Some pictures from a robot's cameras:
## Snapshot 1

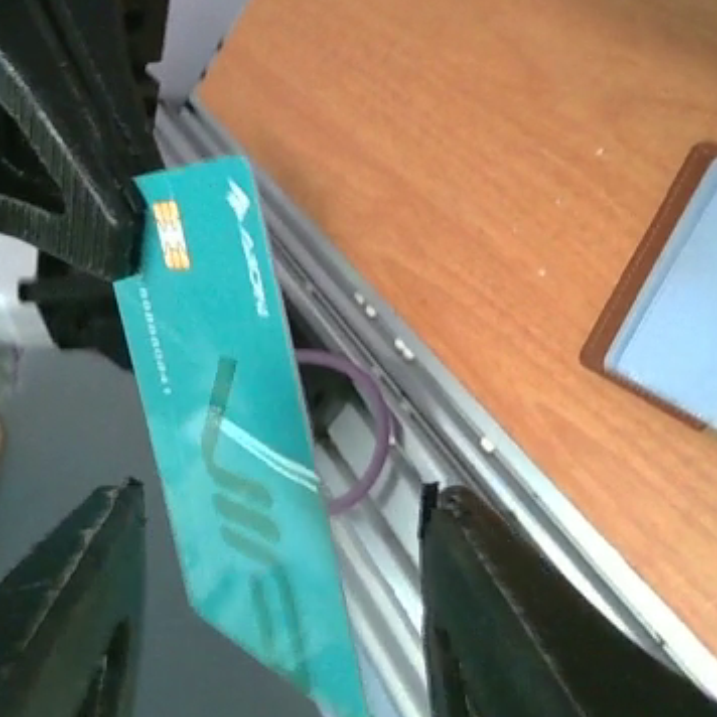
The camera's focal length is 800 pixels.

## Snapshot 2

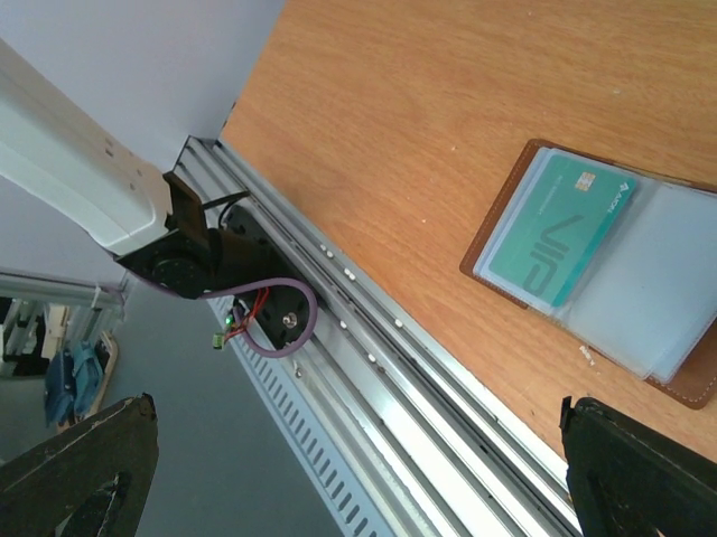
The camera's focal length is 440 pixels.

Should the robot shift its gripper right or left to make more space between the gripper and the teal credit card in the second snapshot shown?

Left.

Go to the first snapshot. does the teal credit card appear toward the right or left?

Left.

